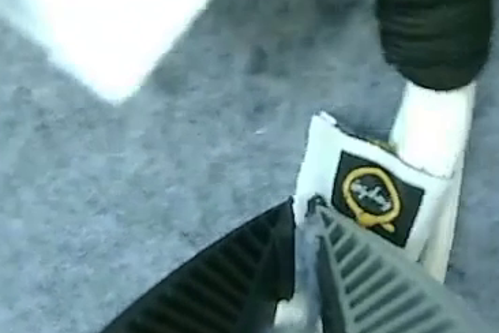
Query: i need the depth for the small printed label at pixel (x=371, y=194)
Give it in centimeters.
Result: 11.7 cm
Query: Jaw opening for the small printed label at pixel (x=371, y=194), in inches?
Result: 0.7 in
